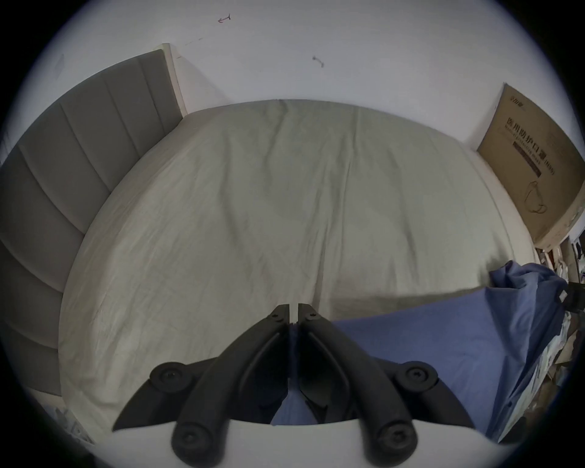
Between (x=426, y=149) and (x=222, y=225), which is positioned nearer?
(x=222, y=225)

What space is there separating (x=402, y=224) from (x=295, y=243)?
15.6cm

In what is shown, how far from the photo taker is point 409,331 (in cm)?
14.4

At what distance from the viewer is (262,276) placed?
181 millimetres

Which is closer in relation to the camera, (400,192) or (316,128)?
(400,192)

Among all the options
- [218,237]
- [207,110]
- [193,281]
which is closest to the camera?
[193,281]

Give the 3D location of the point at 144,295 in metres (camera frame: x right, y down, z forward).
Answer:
(-0.192, 0.079, 0.161)

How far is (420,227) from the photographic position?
0.214 metres

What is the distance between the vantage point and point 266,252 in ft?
0.642

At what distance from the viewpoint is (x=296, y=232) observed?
21.0 centimetres

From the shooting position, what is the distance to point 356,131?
37.2 cm

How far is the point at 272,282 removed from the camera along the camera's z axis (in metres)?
0.177

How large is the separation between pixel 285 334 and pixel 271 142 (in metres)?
0.353

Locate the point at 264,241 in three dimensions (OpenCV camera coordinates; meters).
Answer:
(-0.033, 0.008, 0.203)

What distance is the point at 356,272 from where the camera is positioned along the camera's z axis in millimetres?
181

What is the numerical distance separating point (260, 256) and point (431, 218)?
0.884 ft

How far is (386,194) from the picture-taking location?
0.247 m

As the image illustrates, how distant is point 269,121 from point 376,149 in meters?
0.285

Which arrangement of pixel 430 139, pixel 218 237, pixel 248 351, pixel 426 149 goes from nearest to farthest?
pixel 248 351 → pixel 218 237 → pixel 426 149 → pixel 430 139

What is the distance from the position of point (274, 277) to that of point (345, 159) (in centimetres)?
24.9

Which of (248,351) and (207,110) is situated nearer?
(248,351)

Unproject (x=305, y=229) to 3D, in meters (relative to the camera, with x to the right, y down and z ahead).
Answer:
(0.016, -0.006, 0.212)

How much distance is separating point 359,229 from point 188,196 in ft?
0.870
